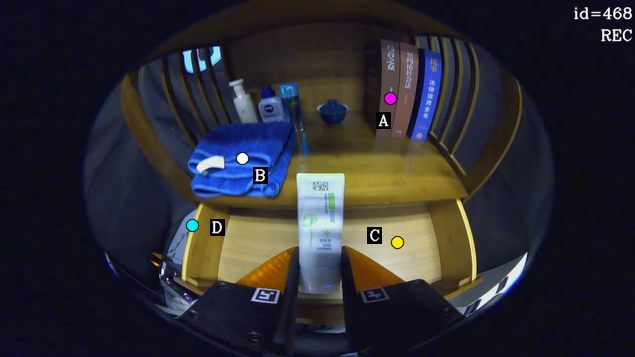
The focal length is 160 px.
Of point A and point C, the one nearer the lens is point A.
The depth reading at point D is 0.235 meters.
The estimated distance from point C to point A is 0.340 meters.
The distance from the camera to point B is 0.238 meters.
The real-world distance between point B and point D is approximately 0.186 meters.
